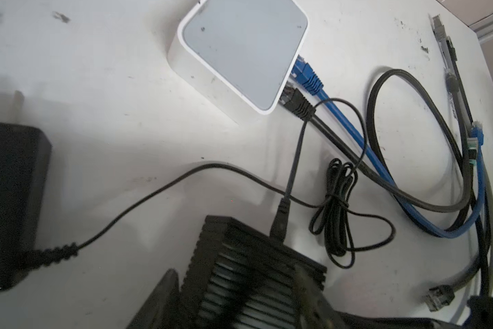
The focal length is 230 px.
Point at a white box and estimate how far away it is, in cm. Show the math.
Pixel: (241, 33)
Endpoints: (200, 0), (287, 78)
Size in the image = √((287 - 200)² + (78 - 0)²) = 117 px
Real size ≈ 6.9 cm
Distance = focal length · real size / size in the image = 230 · 6.9 / 117 = 13.6 cm
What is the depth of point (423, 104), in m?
0.31
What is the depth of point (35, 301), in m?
0.09
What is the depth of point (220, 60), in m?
0.13
